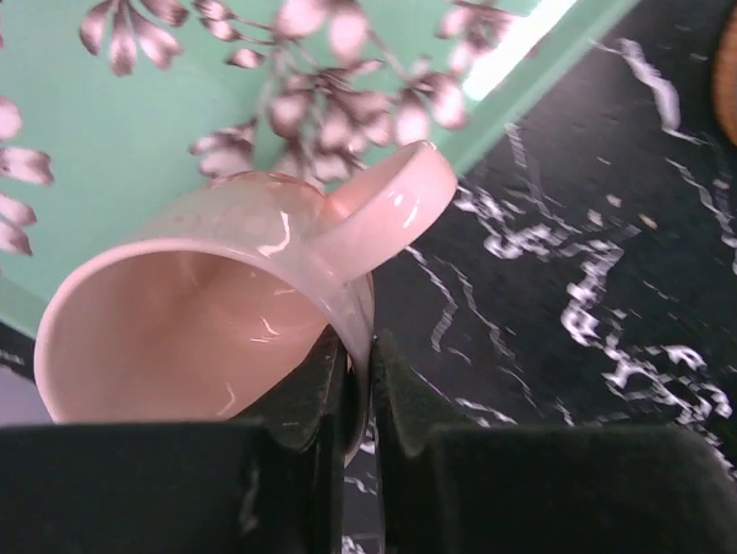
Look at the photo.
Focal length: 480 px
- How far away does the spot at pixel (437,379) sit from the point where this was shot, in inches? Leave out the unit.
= 11.5
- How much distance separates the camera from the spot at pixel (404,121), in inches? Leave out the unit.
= 8.4
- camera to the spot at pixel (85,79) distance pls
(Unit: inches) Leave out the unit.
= 7.9
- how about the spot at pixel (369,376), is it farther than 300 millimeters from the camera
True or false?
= false
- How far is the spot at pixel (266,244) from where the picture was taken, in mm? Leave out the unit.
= 113
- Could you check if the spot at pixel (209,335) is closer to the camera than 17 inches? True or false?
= true
